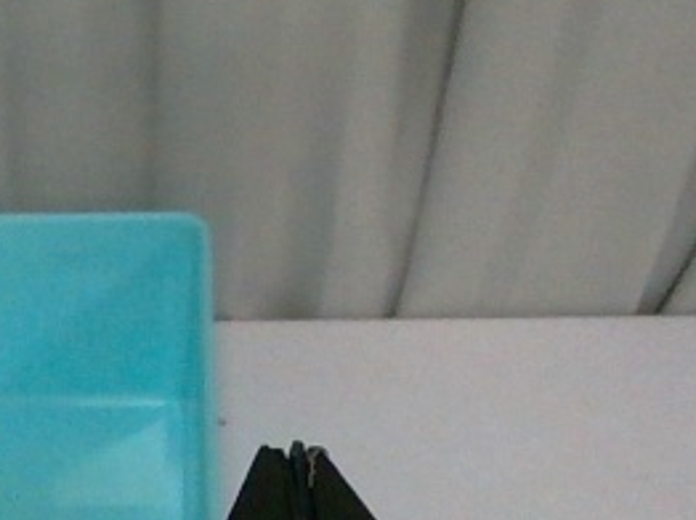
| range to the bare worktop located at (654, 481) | 508 millimetres |
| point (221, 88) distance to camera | 470 millimetres |
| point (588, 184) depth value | 531 millimetres |
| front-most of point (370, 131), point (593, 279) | point (370, 131) |
